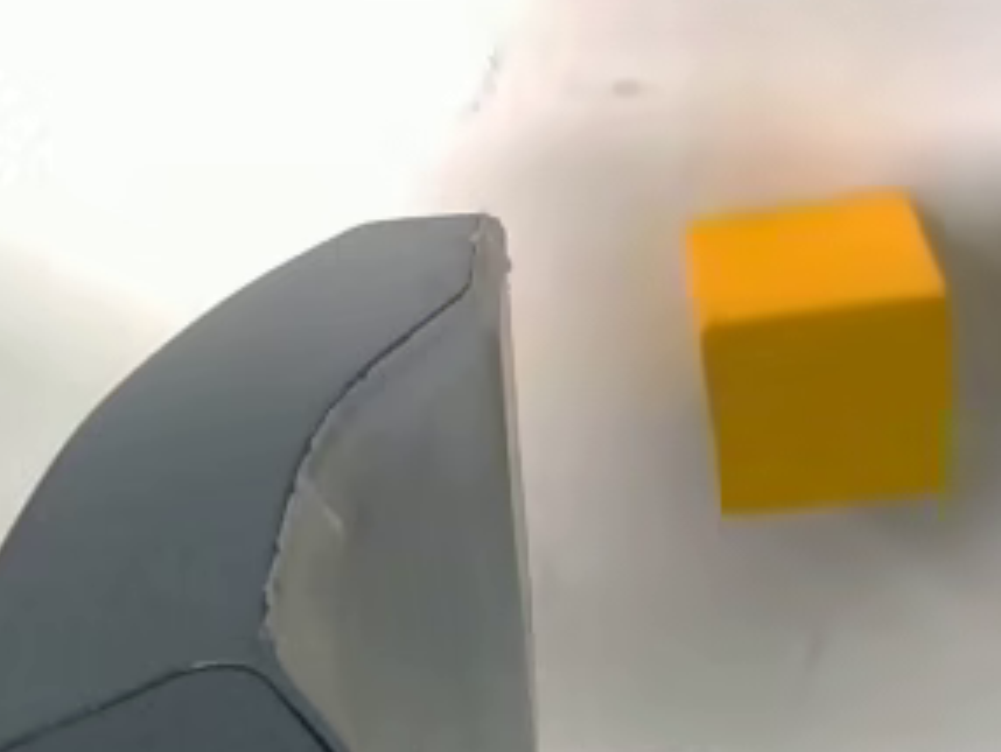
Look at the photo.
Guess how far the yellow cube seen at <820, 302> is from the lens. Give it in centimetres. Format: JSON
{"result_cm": 21}
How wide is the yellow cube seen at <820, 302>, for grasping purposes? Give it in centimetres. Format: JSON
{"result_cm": 4}
